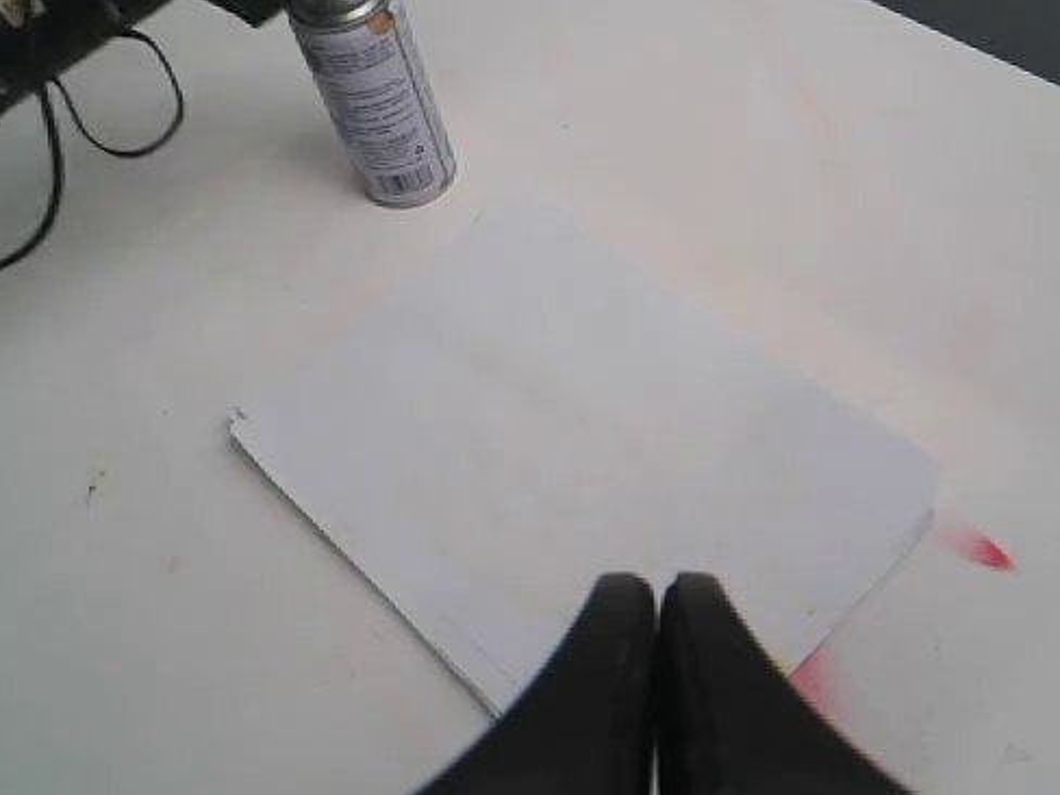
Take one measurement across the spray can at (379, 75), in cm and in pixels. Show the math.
Real size ≈ 6.0 cm
Edges: (325, 99), (420, 58)
Size in pixels = √((420 − 325)² + (99 − 58)²) = 103 px
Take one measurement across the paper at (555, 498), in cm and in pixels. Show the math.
Real size ≈ 22.9 cm
Edges: (417, 631), (731, 331)
Size in pixels = √((731 − 417)² + (631 − 331)²) = 434 px
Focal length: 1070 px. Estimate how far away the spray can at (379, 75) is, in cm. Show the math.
Distance from the camera = focal length × real size ÷ size in pixels = 1070 × 6.0 ÷ 103 = 62.3 cm
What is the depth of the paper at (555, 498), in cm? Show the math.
Distance from the camera = focal length × real size ÷ size in pixels = 1070 × 22.9 ÷ 434 = 56.5 cm
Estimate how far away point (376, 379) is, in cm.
59.6
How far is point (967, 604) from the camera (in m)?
0.49
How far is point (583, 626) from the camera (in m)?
0.10
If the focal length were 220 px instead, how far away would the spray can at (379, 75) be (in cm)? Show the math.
Distance from the camera = focal length × real size ÷ size in pixels = 220 × 6.0 ÷ 103 = 12.8 cm
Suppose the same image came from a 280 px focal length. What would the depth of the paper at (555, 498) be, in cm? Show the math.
Distance from the camera = focal length × real size ÷ size in pixels = 280 × 22.9 ÷ 434 = 14.8 cm
